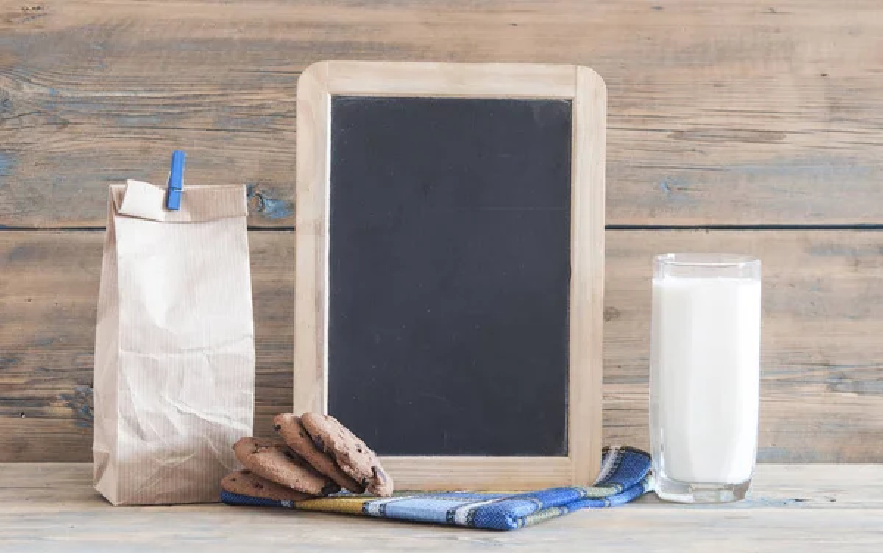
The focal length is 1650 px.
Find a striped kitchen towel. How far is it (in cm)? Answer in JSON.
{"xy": [489, 505], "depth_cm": 90.0}
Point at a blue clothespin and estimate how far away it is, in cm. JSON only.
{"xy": [175, 180], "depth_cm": 95.3}
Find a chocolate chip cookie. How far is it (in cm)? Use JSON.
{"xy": [283, 466], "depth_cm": 91.1}
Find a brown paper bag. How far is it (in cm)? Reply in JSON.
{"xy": [172, 343], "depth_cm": 93.7}
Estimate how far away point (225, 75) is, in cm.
108.5
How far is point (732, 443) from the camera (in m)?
0.96
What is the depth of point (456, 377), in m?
0.99
